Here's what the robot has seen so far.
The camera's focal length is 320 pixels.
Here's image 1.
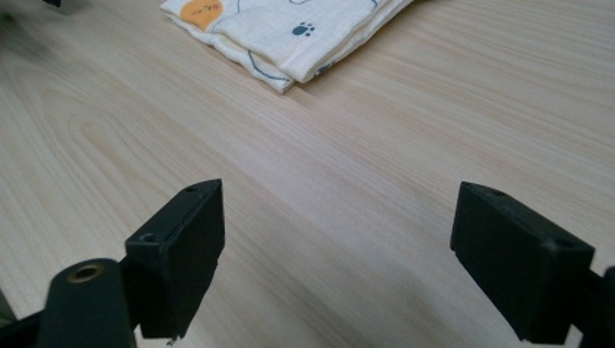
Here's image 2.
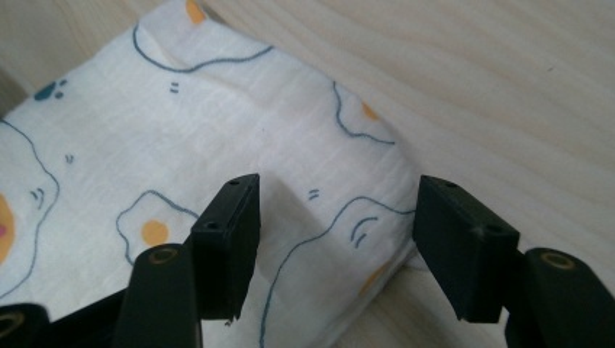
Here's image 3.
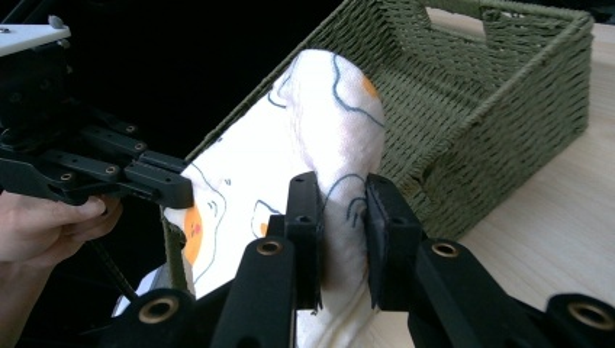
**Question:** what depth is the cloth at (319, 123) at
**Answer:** Looks like 4.6 inches.

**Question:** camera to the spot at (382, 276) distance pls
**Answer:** Maybe 3.0 inches.

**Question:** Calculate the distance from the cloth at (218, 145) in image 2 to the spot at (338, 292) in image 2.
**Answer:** Roughly 2.6 inches in a straight line.

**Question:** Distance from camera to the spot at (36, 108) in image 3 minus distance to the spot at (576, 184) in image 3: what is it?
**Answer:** -2.3 inches.

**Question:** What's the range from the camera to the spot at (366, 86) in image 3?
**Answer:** Somewhere near 4.9 inches.

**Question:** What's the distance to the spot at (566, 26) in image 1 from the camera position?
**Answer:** About 7.8 inches.

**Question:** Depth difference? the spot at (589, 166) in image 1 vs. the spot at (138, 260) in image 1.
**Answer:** 3.2 inches more distance.

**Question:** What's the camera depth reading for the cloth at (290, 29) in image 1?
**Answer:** That's 7.8 inches.

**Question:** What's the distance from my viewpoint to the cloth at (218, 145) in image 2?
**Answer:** Looks like 4.5 inches.

